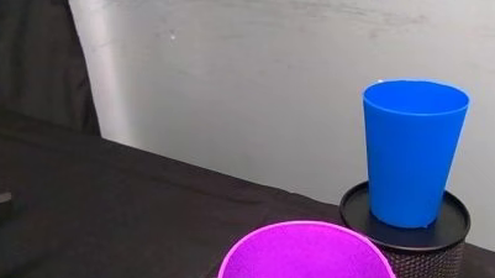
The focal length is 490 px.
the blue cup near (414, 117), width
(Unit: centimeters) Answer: 5.1 centimeters.
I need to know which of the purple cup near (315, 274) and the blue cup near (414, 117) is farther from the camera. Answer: The blue cup.
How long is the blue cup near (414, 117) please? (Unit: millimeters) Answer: 96 millimeters.
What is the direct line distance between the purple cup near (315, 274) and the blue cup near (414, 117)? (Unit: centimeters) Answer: 13.9 centimeters.
